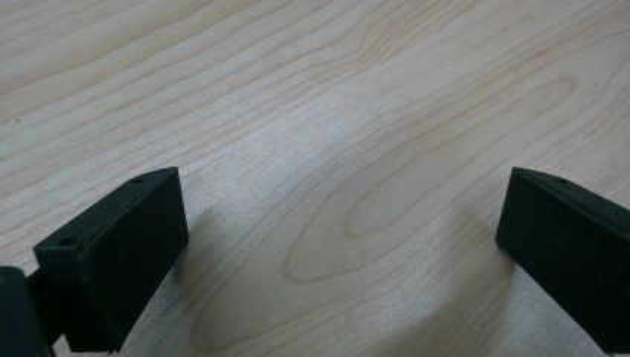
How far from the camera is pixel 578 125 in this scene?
0.368 feet

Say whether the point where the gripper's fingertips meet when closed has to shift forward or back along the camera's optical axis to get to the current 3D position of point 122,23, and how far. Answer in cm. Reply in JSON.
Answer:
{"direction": "forward", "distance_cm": 1.8}

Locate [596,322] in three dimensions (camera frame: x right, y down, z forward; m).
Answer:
(0.055, 0.028, 0.063)

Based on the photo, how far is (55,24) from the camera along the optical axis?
131 mm

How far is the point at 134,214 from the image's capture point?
0.065m

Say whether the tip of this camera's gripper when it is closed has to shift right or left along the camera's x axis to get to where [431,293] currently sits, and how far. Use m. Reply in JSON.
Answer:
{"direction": "right", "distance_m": 0.023}

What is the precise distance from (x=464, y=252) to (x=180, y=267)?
83mm

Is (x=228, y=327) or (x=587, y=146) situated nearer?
(x=228, y=327)

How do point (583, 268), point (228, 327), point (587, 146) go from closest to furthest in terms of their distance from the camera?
1. point (583, 268)
2. point (228, 327)
3. point (587, 146)

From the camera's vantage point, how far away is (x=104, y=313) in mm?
57

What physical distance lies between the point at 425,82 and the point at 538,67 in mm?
45

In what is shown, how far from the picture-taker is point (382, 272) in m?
0.093

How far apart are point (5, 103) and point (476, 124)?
16.8 cm

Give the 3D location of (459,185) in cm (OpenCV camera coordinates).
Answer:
(4.6, 0.2, 10.3)

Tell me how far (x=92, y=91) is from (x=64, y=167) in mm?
31

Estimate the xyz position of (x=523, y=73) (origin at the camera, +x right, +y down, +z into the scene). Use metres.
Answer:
(0.079, -0.040, 0.121)

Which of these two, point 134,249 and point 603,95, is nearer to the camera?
point 134,249

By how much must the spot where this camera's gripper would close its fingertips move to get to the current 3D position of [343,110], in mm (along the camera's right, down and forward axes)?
(1, -32, 1)

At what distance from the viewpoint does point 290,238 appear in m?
0.097

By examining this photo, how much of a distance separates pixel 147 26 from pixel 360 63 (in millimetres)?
88

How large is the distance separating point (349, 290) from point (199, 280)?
0.140ft

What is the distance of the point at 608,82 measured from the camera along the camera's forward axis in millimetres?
120

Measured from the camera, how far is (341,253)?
9.5 centimetres

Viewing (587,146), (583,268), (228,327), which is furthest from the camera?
(587,146)

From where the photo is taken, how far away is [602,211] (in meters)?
0.062

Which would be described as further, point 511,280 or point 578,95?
point 578,95

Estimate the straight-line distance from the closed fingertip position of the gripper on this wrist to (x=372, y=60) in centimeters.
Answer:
5.6
